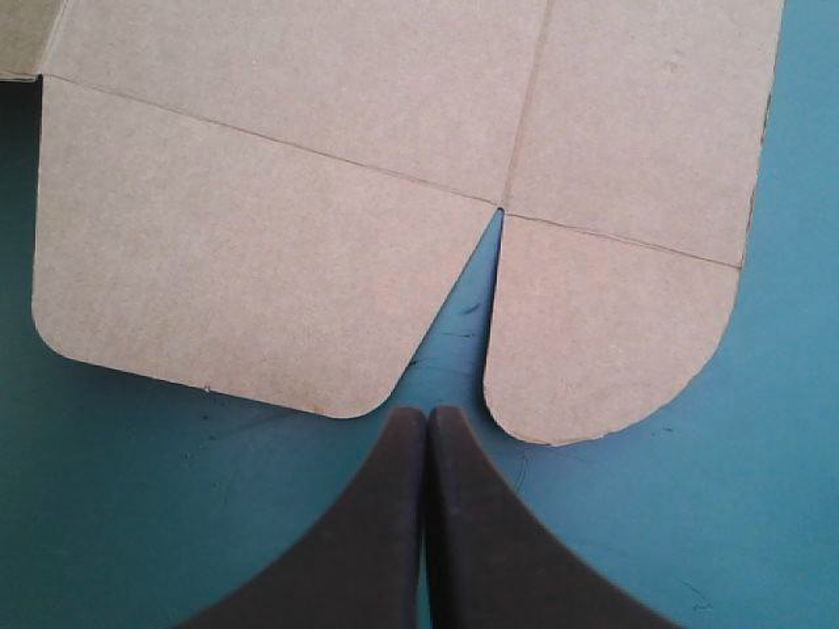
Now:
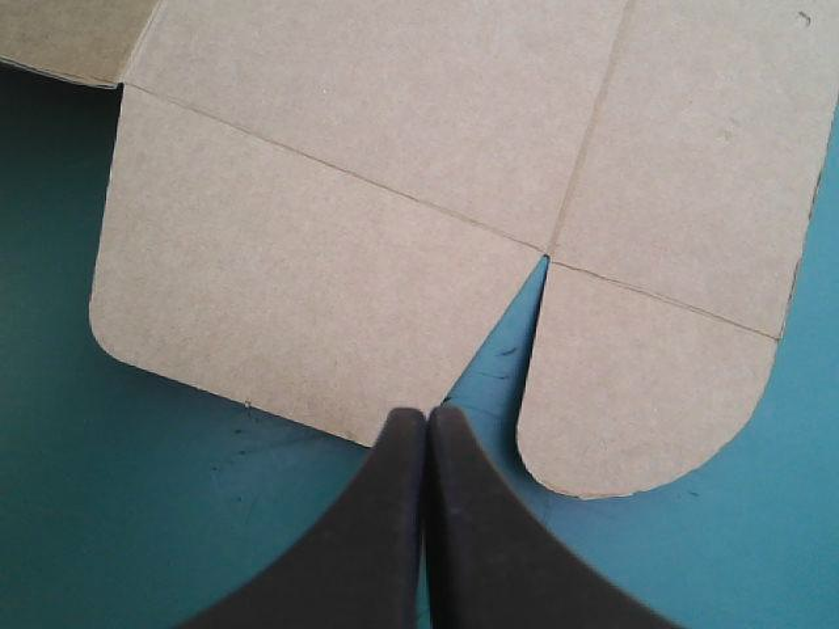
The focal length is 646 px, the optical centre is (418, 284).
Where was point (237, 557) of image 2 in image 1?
[216, 543]
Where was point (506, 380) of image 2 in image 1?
[472, 338]
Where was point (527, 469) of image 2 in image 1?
[497, 423]
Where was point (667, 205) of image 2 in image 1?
[617, 144]
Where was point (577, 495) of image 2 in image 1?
[549, 443]
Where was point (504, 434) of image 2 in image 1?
[473, 391]
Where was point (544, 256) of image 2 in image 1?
[498, 209]
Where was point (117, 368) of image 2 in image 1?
[67, 366]
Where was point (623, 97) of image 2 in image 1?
[563, 38]
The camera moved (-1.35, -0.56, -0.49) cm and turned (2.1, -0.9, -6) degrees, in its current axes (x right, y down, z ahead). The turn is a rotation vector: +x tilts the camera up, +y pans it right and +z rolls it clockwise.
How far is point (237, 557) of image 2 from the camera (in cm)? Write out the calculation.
Match in image 1: (216, 543)
Lens distortion: small
Without the rotation = (216, 543) rotated by (-2.1, 0.9, 6) degrees = (197, 547)
Shift in x = 197 - 237 = -40 px
Pixels from centre = 197 - 418 = -221 px
Depth = (focal length * move right - pixels from centre * move ahead) / shift = (646 * (-1.35) - (-221) * (-0.49)) / (-40) = (-872.1 - 108.29) / (-40) = -980.39 / (-40) = 24.5 cm
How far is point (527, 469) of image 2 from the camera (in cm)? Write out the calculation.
Match in image 1: (497, 423)
Lens distortion: small
Without the rotation = (497, 423) rotated by (-2.1, 0.9, 6) degrees = (492, 456)
Shift in x = 492 - 527 = -35 px
Pixels from centre = 492 - 418 = 74 px
Depth = (focal length * move right - pixels from centre * move ahead) / shift = (646 * (-1.35) - 74 * (-0.49)) / (-35) = (-872.1 - (-36.26)) / (-35) = -835.84 / (-35) = 23.9 cm
